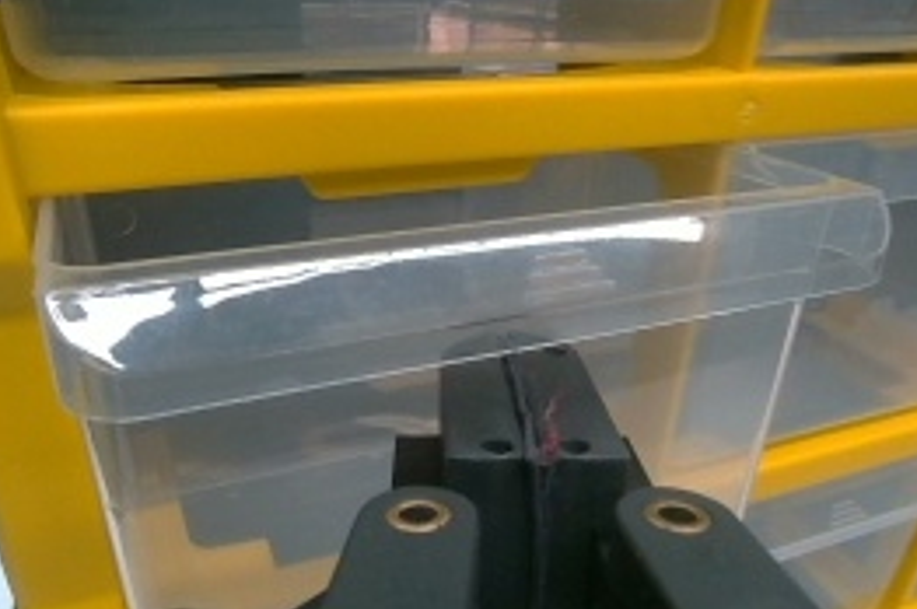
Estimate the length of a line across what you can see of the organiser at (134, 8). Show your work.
Physical size ≈ 10.9 cm
Opposite edges: (5, 10), (712, 10)
Size in pixels = 712 − 5 = 707 px
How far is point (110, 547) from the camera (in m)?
0.119
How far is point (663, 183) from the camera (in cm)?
14.6
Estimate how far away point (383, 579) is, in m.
0.066
